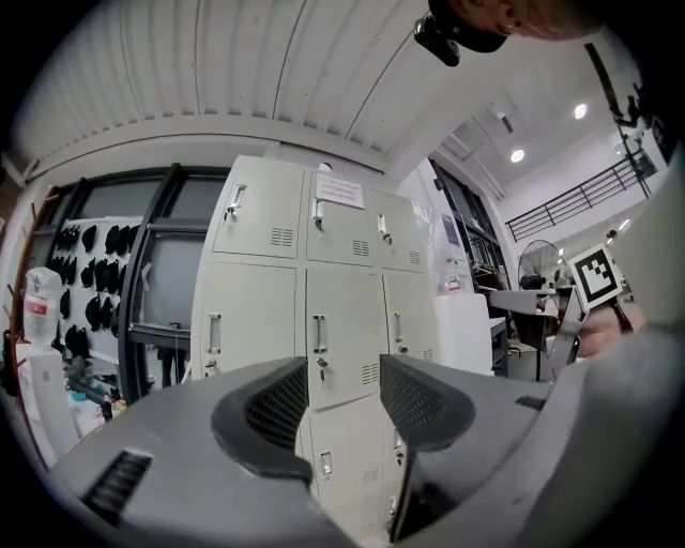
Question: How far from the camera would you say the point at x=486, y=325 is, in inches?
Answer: around 30.6 in

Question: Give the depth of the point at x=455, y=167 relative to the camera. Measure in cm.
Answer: around 340.1 cm

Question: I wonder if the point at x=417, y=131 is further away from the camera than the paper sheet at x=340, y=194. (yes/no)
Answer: yes

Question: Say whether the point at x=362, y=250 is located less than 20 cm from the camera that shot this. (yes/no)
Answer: no

